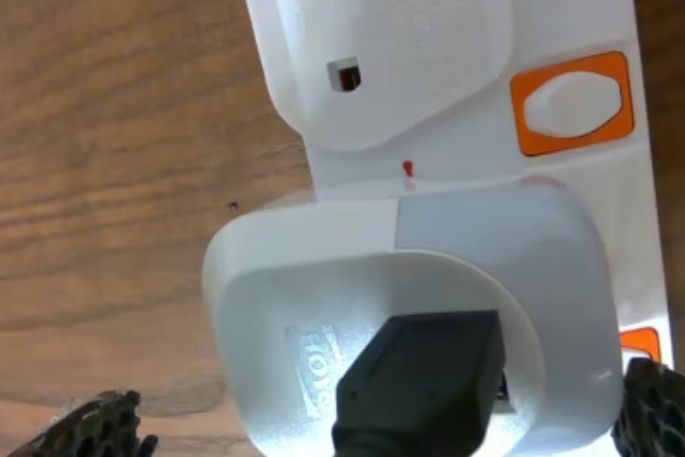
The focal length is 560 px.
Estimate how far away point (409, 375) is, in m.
0.062
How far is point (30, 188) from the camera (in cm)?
17.2
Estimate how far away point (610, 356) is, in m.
0.081
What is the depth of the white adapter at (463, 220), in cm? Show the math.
Actual size ~ 7.7 cm
Edge pixels: (236, 220), (656, 220)
Size in the image = 656 - 236 = 420 px
Distance from the camera = focal length * actual size / size in the image = 560 * 7.7 / 420 = 10.3 cm
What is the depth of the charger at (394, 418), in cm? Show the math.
Actual size ~ 1.6 cm
Edge pixels: (336, 404), (481, 439)
Size in the image = sqrt((481 - 336)**2 + (439 - 404)**2) = 149 px
Distance from the camera = focal length * actual size / size in the image = 560 * 1.6 / 149 = 6.0 cm
